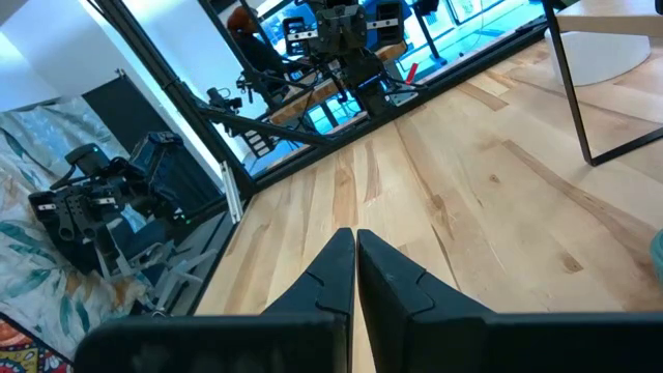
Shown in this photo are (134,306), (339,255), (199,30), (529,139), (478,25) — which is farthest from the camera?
(478,25)

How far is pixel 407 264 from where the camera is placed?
0.08m

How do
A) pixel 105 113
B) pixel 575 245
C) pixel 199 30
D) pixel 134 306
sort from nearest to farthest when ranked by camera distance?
1. pixel 575 245
2. pixel 134 306
3. pixel 105 113
4. pixel 199 30

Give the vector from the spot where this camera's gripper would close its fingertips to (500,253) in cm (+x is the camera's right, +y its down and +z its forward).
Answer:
(13.8, 4.0, 18.3)

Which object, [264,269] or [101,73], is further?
[101,73]

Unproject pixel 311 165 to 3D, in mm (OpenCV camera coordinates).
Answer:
(-44, -47, 771)

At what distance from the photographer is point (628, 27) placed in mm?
196

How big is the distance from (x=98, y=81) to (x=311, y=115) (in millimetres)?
2615

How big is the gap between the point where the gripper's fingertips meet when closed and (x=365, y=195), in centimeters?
41.0

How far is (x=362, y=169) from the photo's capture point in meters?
0.60

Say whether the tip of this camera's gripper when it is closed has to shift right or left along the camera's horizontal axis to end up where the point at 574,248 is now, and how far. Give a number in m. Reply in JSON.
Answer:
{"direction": "right", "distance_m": 0.178}

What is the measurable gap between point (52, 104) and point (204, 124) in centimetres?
284.1

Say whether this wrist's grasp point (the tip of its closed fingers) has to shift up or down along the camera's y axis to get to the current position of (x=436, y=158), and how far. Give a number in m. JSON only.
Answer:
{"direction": "up", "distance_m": 0.059}

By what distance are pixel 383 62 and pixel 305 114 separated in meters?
1.09

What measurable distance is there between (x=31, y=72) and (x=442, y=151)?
162.77 inches

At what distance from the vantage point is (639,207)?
0.842 feet

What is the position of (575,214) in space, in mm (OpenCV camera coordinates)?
(207, 25, 282)

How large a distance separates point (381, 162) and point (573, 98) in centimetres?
32.0

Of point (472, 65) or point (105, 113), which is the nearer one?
point (472, 65)

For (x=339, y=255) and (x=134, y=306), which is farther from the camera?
(x=134, y=306)

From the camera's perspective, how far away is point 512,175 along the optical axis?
14.48 inches

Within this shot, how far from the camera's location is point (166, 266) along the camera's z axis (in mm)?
2791

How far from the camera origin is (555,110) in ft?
1.40

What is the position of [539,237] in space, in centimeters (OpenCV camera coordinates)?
(17.7, 4.4, 28.3)

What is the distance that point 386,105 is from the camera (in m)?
0.73

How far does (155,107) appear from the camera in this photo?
3020 millimetres

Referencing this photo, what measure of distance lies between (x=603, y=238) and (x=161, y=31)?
3.73m
